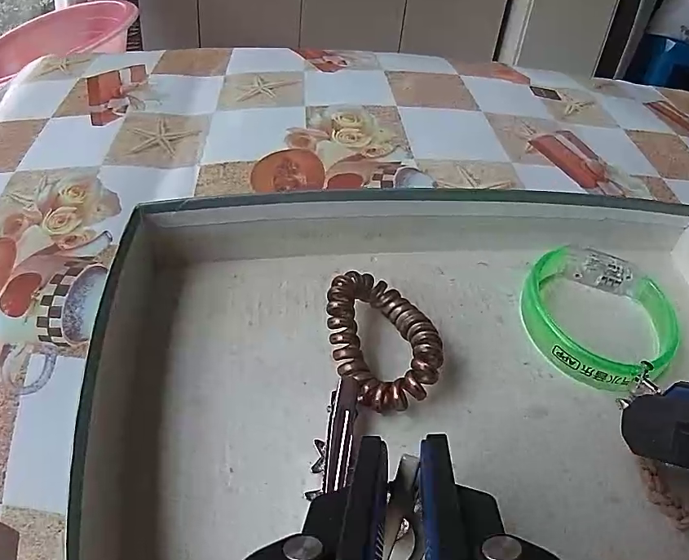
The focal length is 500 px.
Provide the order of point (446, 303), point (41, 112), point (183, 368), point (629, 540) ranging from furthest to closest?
point (41, 112) > point (446, 303) > point (183, 368) > point (629, 540)

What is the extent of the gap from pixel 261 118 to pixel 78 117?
0.443ft

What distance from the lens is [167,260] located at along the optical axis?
0.215 m

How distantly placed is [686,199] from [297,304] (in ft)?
0.938

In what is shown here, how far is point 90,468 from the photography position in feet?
0.422

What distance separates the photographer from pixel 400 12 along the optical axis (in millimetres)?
1281

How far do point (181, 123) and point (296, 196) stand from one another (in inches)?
6.09

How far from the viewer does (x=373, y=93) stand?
35.3cm

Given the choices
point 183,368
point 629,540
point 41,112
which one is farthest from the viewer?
point 41,112

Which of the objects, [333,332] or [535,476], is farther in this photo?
[333,332]

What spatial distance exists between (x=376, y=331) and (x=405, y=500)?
0.084 m

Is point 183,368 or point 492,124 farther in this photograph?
point 492,124

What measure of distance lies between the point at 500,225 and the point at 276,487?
0.153 meters

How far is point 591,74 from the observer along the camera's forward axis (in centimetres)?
128.1

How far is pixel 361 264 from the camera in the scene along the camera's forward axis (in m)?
0.225

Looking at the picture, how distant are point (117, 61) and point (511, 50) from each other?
1223 mm

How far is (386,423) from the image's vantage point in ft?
0.562

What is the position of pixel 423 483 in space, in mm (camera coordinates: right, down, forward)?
(16, 42, 98)

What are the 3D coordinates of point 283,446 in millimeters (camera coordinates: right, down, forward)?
(-22, 56, 165)

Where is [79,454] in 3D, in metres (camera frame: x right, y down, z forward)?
(-0.079, 0.048, 0.127)

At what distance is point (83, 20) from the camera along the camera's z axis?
89.3 cm

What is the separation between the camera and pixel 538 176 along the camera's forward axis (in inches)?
11.56

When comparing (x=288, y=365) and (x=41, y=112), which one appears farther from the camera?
(x=41, y=112)
